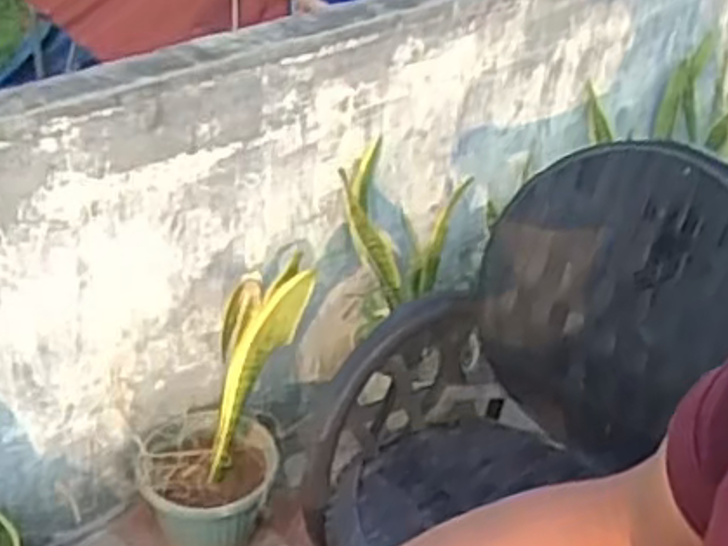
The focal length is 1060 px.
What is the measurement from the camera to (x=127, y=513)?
175.2 cm

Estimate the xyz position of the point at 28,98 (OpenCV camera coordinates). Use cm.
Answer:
(-43.5, -22.6, 139.1)

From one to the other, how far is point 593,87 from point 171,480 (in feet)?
3.94

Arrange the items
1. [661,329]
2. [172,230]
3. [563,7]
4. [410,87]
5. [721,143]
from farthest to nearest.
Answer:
[721,143] → [563,7] → [410,87] → [172,230] → [661,329]

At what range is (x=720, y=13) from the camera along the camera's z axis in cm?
249.5

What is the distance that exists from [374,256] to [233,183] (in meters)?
0.29

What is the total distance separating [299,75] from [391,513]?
0.68m

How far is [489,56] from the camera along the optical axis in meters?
1.96

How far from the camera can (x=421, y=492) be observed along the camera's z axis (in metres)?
1.49

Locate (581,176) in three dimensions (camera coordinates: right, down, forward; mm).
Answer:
(302, -134, 1469)

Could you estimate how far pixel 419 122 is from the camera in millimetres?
1881

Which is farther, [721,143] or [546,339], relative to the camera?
[721,143]

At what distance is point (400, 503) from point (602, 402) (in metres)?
0.31

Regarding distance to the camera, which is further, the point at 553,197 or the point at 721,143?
the point at 721,143

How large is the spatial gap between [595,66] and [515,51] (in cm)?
27.1

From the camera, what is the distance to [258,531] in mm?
1749

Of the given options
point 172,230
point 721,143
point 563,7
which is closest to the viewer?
point 172,230

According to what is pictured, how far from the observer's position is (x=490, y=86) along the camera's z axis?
1999 mm

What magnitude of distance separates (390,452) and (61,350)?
0.50m

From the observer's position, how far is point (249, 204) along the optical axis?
66.07 inches

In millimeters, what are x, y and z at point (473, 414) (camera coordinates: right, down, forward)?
(168, 217, 1620)

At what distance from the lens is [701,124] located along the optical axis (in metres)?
2.60
